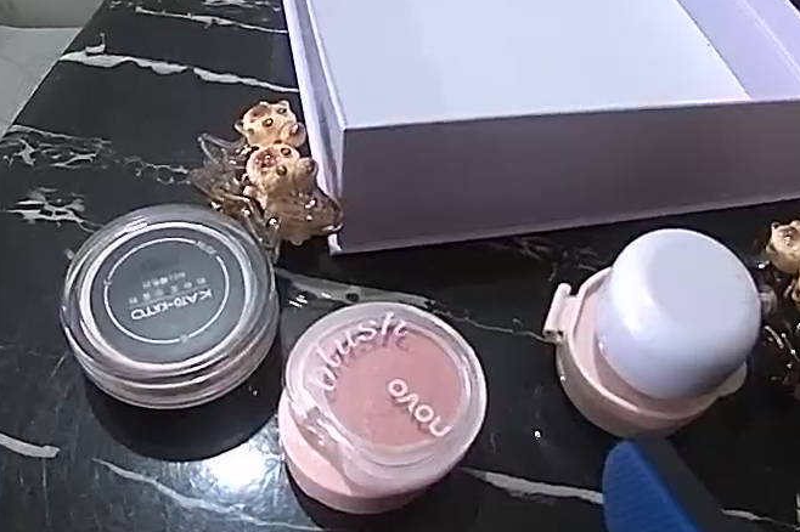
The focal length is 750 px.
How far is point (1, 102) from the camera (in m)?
0.740
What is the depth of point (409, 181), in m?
0.240
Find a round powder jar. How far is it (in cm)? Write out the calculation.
Pixel: (384, 396)
Edges: (284, 394), (480, 423)
Apparent span = sqrt((480 - 284)^2 + (423 - 394)^2) = 198 px
Actual span: about 5.3 cm
Distance from the camera = focal length * actual span / apparent span = 750 * 5.3 / 198 = 20.1 cm
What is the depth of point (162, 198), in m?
0.282
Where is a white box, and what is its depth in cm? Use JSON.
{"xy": [525, 34], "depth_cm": 34.3}
